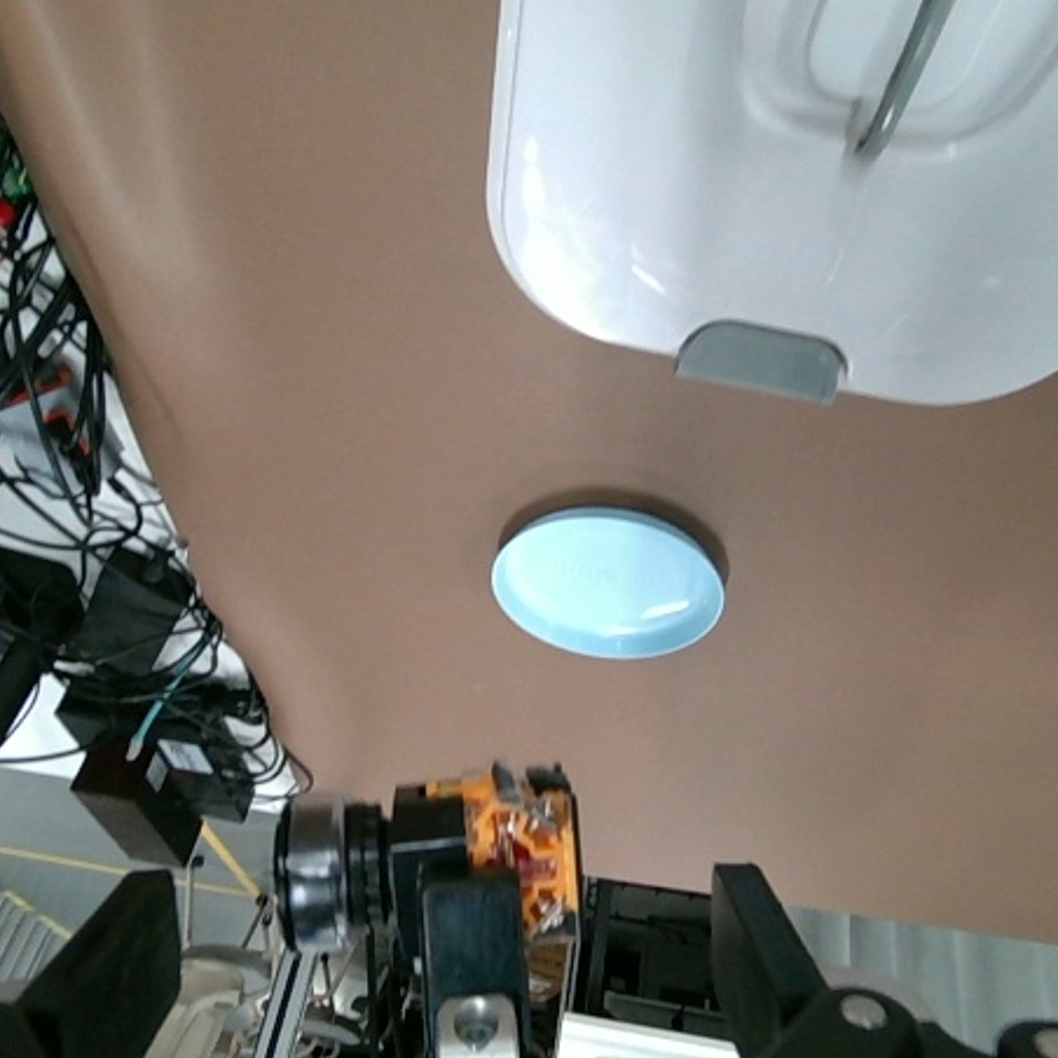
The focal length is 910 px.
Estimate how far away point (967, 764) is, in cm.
85.8
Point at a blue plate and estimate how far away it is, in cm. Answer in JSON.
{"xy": [607, 584], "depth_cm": 72.8}
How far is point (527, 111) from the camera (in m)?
0.301
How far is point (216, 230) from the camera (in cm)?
54.1
